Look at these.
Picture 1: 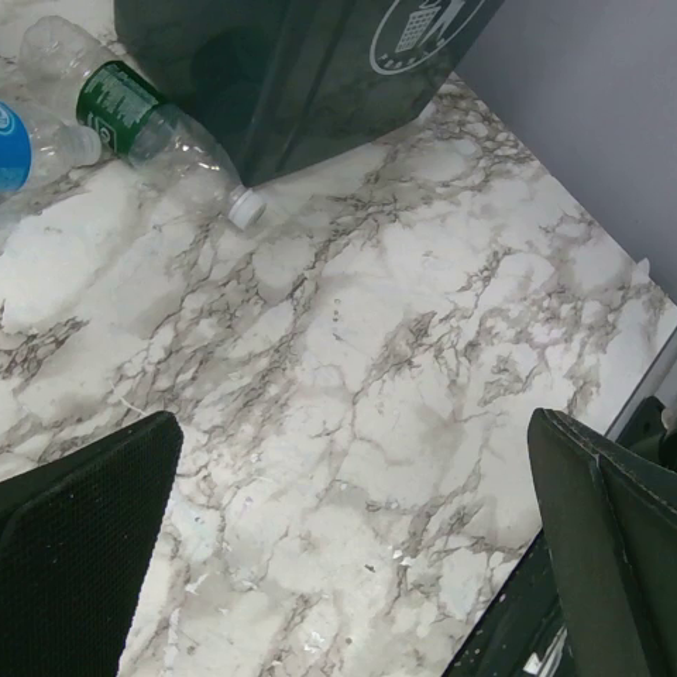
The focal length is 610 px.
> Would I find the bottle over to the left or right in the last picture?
Left
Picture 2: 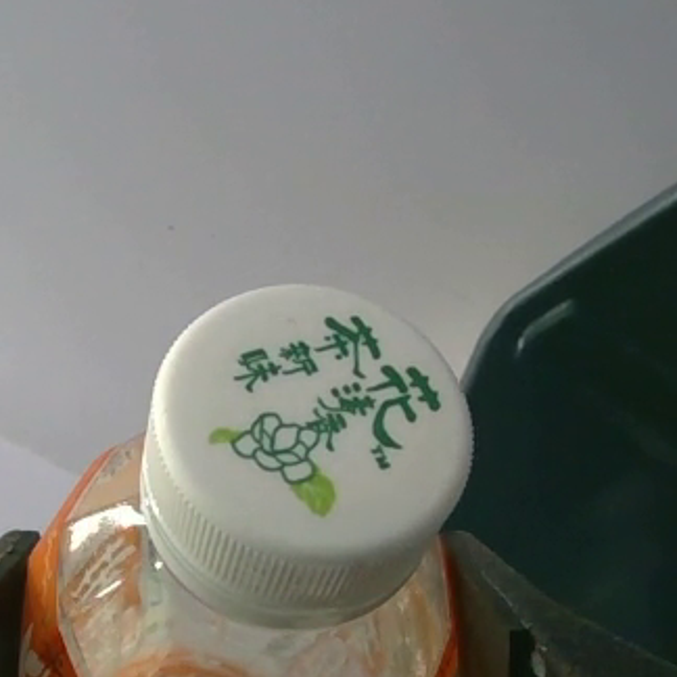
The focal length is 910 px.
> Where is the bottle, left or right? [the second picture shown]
Left
